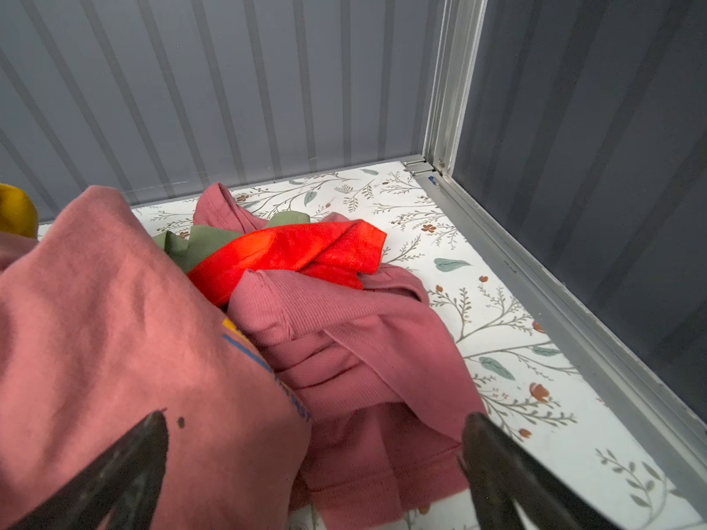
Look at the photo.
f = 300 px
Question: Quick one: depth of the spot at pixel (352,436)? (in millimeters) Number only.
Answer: 171

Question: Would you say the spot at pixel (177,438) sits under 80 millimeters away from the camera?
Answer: No.

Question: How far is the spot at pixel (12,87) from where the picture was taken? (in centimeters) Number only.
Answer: 29.7

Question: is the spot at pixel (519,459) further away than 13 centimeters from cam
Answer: No.

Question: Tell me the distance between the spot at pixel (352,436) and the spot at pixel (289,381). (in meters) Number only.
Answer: 0.047

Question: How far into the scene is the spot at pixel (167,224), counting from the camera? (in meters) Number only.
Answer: 0.352

